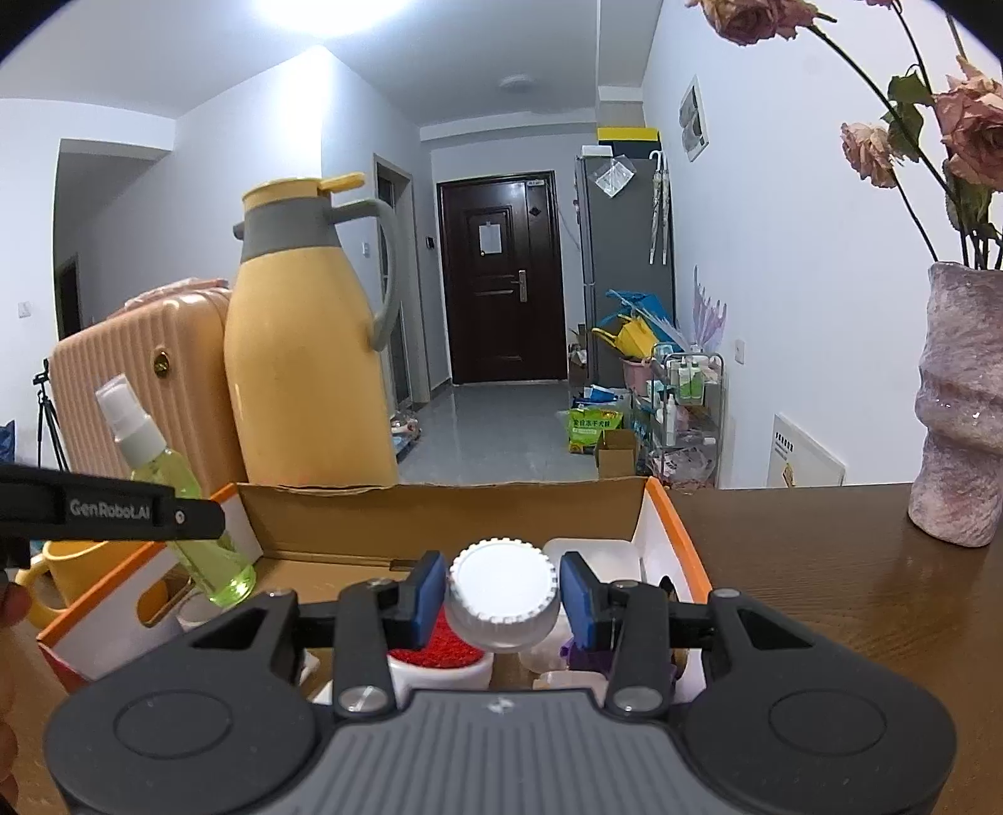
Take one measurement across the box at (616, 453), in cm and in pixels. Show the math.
Real size: about 18.5 cm
Endpoints: (595, 453), (637, 453)
Apparent size = 637 - 595 = 42 px
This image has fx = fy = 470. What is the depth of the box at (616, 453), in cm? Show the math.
Distance = focal length * real size / apparent size = 470 * 18.5 / 42 = 207.0 cm
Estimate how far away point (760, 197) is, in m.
1.117
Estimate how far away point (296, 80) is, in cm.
197.6
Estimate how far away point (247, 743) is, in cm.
4.2
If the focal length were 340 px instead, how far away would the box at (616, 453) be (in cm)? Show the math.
Distance = focal length * real size / apparent size = 340 * 18.5 / 42 = 149.8 cm
